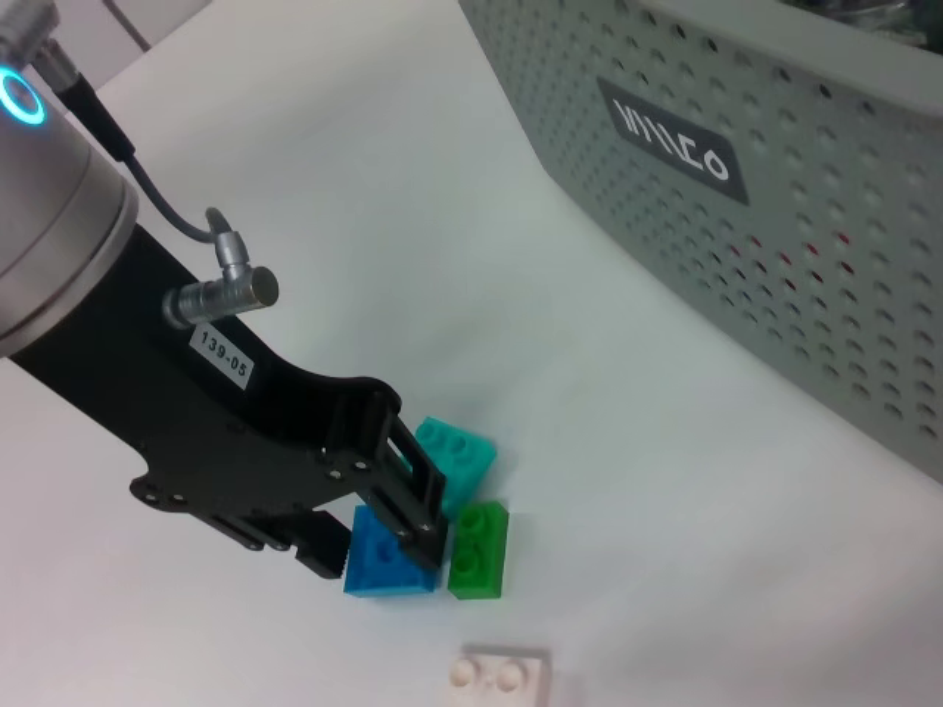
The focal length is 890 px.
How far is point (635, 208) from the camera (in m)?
0.30
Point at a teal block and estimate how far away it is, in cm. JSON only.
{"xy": [454, 458], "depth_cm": 32.3}
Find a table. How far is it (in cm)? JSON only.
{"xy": [296, 177], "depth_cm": 48.9}
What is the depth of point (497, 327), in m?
0.36
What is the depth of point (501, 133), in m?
0.44
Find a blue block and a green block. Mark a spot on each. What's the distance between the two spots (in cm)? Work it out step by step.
Blue block: pixel (386, 557), depth ≈ 30.7 cm
Green block: pixel (479, 550), depth ≈ 29.8 cm
Offset in the image plane ≈ 3.2 cm
Depth offset = 30.7 − 29.8 = 0.9 cm
Straight-line distance = √(offset in the image plane² + depth offset²) = √(3.2² + 0.9²) = 3.3 cm
